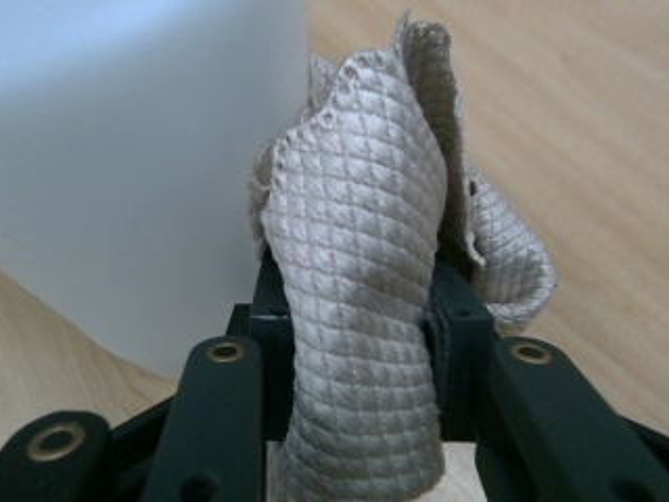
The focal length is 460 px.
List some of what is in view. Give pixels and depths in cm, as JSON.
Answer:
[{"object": "beige waffle-weave cloth", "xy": [371, 241], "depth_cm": 7.2}]

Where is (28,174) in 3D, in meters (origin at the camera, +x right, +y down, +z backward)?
(-0.046, -0.011, -0.065)

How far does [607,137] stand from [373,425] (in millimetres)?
183

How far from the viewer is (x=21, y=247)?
8.1 cm

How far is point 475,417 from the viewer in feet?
0.255

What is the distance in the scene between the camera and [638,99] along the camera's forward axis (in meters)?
0.208

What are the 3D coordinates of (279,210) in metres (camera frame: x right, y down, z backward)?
(-0.009, -0.007, -0.075)

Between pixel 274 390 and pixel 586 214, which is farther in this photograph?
pixel 586 214

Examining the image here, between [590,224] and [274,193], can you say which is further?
[590,224]

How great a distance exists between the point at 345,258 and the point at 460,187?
3.1 centimetres

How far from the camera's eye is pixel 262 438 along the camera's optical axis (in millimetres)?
56

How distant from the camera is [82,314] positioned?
111 mm

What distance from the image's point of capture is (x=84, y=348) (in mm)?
154

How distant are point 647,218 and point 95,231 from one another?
190mm

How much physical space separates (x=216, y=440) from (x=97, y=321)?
0.255 feet

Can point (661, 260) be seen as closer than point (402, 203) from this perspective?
No

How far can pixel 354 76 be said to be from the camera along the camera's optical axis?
0.232 feet

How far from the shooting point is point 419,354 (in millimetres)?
78
